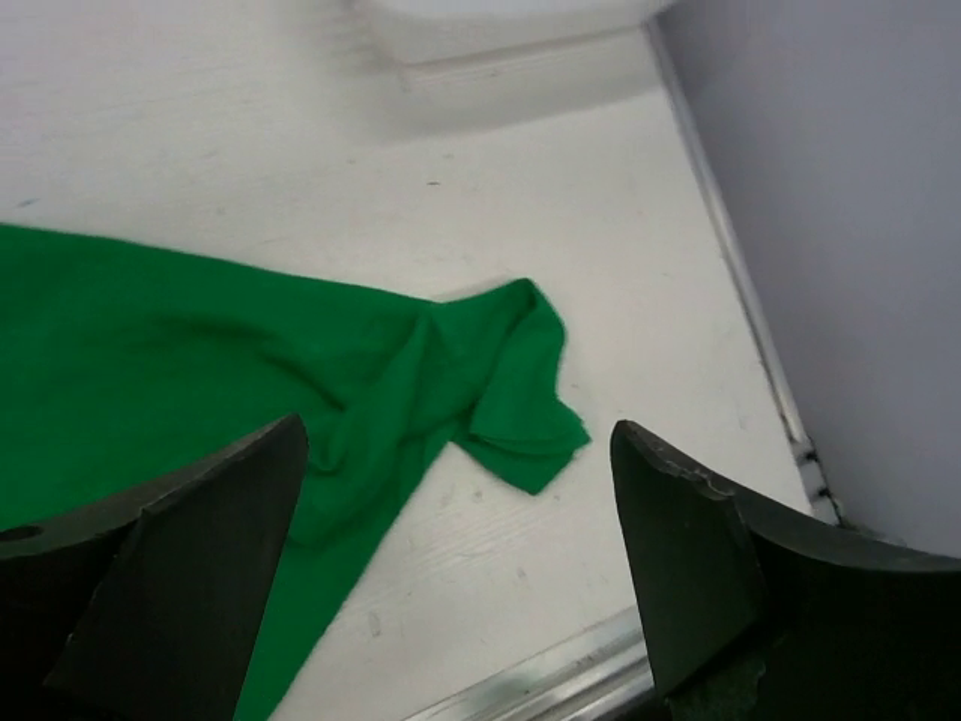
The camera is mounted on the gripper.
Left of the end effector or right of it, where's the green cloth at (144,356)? left
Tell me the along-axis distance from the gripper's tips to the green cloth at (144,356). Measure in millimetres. 125 mm
